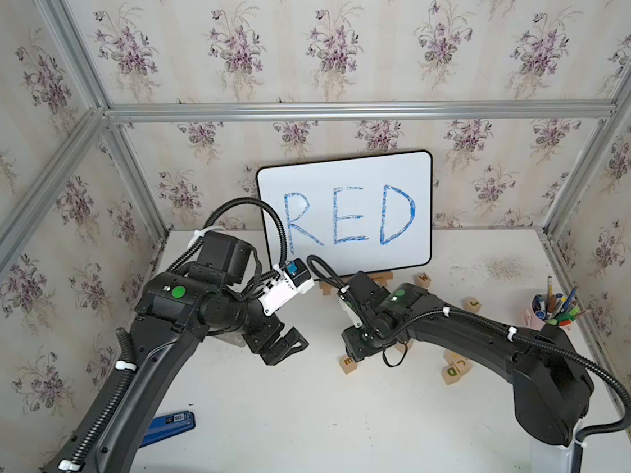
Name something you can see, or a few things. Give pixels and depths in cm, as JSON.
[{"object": "coloured pens in cup", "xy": [554, 309], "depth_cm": 92.8}]
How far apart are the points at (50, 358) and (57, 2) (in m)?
0.679
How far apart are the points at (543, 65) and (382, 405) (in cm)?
84.0
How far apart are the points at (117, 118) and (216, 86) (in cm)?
24.3
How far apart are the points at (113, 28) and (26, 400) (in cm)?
74.3
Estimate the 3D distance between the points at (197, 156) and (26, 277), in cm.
48.7
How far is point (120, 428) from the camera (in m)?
0.404
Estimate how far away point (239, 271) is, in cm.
56.2
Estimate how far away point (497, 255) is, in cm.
118.3
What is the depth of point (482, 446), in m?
0.840
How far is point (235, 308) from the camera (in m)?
0.569
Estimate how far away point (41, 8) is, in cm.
76.9
